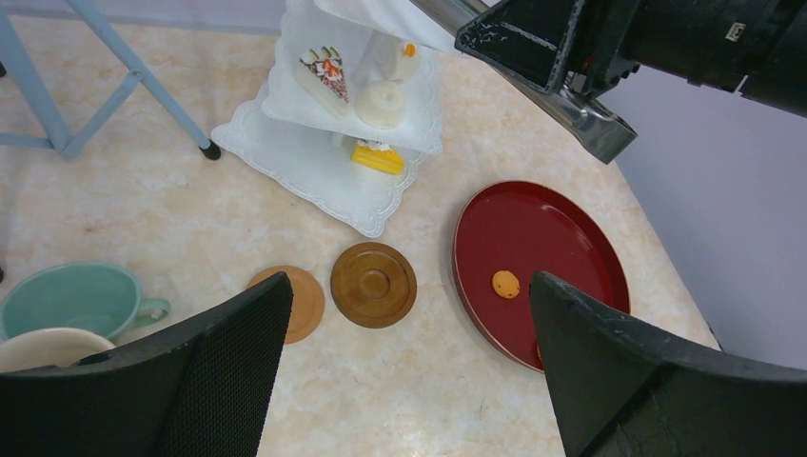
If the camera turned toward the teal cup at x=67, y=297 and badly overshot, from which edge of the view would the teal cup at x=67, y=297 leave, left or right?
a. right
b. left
a
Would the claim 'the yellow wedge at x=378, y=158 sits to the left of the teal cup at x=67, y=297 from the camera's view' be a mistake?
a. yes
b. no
a
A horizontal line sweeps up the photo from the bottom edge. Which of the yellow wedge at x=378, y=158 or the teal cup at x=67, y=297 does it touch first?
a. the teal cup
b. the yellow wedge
a
